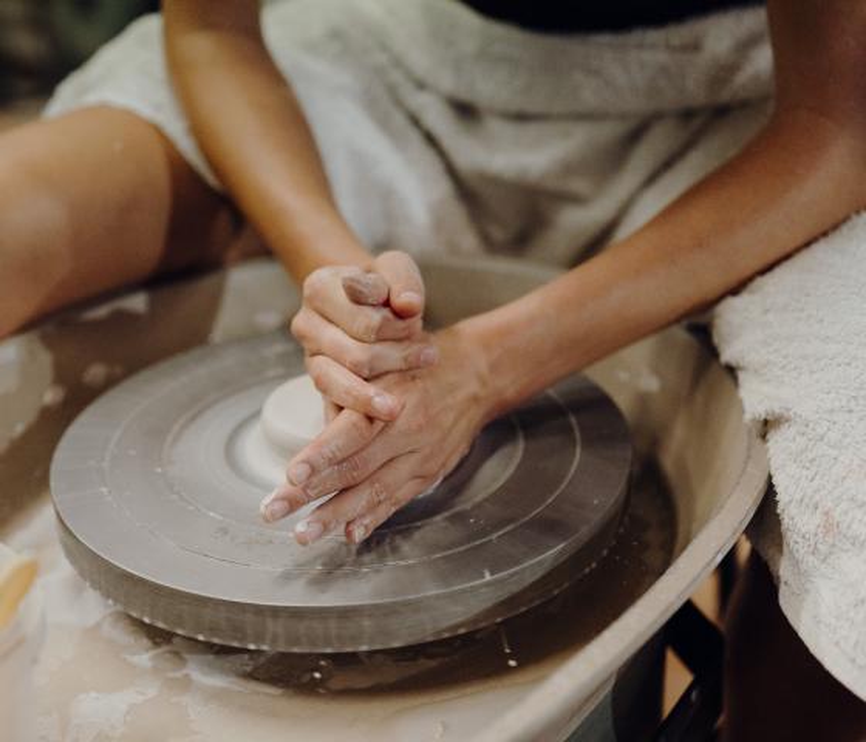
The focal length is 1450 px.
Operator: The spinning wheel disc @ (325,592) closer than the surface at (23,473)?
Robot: Yes.
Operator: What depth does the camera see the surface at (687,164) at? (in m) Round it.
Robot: About 1.06 m from the camera.
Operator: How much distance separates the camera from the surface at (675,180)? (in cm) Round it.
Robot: It's roughly 106 cm from the lens.
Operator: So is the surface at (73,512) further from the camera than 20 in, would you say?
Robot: Yes.
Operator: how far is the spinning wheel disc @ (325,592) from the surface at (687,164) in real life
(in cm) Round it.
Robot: Just about 45 cm.
